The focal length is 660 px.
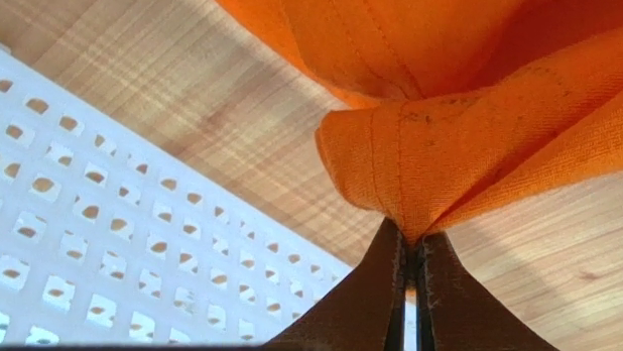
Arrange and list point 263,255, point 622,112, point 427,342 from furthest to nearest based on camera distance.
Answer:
point 263,255 > point 622,112 > point 427,342

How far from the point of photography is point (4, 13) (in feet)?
0.644

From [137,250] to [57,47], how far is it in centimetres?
6.6

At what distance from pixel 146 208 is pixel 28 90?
47 mm

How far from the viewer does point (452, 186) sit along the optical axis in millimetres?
133

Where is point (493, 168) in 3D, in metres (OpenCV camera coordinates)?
(0.038, -0.001, 0.132)

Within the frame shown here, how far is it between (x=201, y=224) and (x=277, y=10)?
0.244 ft

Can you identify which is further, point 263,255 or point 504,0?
point 263,255

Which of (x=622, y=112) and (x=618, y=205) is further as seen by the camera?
(x=618, y=205)

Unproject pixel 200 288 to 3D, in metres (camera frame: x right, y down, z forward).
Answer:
(-0.030, 0.032, 0.193)

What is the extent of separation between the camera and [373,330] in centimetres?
8.3

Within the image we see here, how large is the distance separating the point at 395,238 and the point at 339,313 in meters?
0.037

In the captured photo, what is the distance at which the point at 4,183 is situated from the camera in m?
0.171

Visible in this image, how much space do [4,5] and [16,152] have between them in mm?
44

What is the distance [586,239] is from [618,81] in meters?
0.133

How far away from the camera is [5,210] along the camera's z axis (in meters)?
0.166

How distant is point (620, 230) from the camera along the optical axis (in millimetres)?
241

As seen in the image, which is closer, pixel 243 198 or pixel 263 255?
pixel 263 255

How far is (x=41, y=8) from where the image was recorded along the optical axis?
0.193 meters

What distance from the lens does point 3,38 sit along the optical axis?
0.203 meters

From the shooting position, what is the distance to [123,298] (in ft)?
0.567

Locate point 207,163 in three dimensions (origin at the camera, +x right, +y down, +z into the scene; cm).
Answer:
(-3.5, -0.4, 23.5)

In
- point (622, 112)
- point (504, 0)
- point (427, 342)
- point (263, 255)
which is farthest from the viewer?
point (263, 255)
